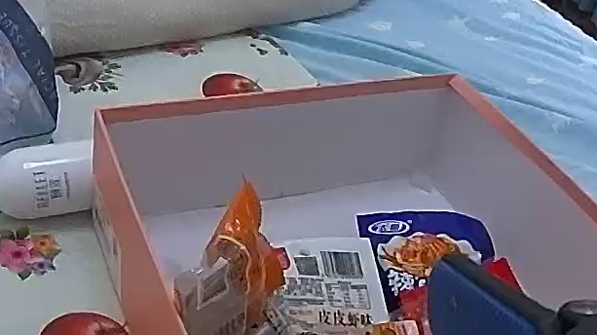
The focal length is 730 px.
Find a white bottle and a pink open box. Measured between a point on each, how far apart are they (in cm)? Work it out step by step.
White bottle: at (43, 183), depth ≈ 56.5 cm
Pink open box: at (274, 110), depth ≈ 58.8 cm
Difference across the image ≈ 19.2 cm
Depth difference = 58.8 - 56.5 = 2.3 cm
Total distance = sqrt(difference across the image^2 + depth difference^2) = sqrt(19.2^2 + 2.3^2) = 19.3 cm
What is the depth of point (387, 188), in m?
0.67
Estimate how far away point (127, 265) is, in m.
0.48
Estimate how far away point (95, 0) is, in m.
0.79
